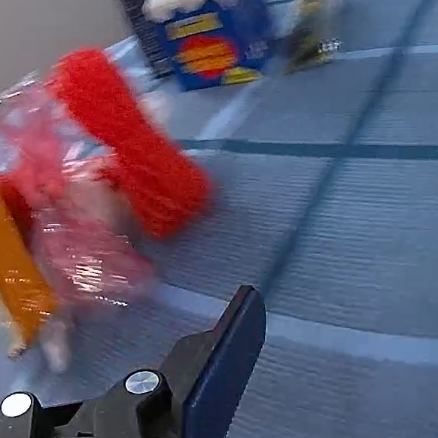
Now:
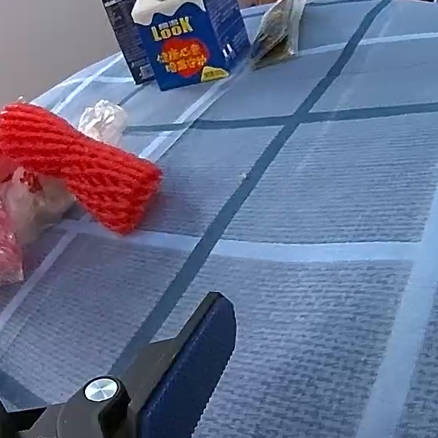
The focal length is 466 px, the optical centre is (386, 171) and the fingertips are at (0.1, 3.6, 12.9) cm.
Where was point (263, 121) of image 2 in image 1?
[309, 149]
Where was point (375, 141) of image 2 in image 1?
out of view
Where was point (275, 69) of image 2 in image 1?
[313, 76]
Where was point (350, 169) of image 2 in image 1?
[419, 230]
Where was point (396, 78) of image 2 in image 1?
out of view
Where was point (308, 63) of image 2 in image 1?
[351, 72]
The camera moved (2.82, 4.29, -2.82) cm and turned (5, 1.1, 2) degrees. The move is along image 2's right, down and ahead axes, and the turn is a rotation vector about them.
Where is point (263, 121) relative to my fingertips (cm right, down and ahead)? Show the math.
Match in image 1: (309, 149)
Lens distortion: small
Without the rotation = (309, 149) rotated by (-5, -1.1, -2) degrees = (300, 193)
Parallax in y = 193 − 121 = 72 px
Pixels from centre = 193 − 171 = 22 px
Depth = (focal length × move down − pixels from centre × move ahead) / parallax = (466 × 4.29 − 22 × (-2.82)) / 72 = (1999.14 − (-62.04)) / 72 = 2061.18 / 72 = 28.6 cm
Right of the camera ≈ -7.7 cm
Down from the camera ≈ -3.1 cm
Offset = (right, down, depth) − fingertips = (-7.7, -3.1, 28.6) − (0.1, 3.6, 12.9) = (-7.8, -6.7, 15.7) cm
Between the fingers? no
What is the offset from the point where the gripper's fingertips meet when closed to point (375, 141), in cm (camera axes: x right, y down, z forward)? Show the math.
Match in image 1: out of view, so can't triangulate
Depth by eye ≈ 23.5 cm
Right of the camera = (x − centre x) × depth / focal length = (375 − 386) × 23.5 / 466 = -0.6 cm
Down from the camera = (y − centre y) × depth / focal length = (141 − 171) × 23.5 / 466 = -1.5 cm
Offset = (right, down, depth) − fingertips = (-0.6, -1.5, 23.5) − (0.1, 3.6, 12.9) = (-0.7, -5.1, 10.6) cm
Between the fingers? no
